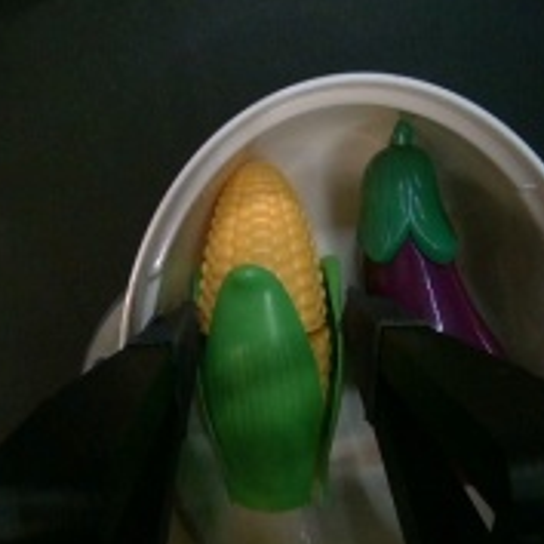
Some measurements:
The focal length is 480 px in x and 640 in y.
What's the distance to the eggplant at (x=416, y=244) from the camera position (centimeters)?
13.0cm
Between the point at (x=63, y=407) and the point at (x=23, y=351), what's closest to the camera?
The point at (x=63, y=407)
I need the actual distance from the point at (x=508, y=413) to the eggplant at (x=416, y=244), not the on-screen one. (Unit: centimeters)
5.3cm
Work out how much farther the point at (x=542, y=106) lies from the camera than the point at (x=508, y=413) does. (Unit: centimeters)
8.5cm
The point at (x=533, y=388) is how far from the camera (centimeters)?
8.8cm
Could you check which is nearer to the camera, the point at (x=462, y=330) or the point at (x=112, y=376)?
The point at (x=112, y=376)
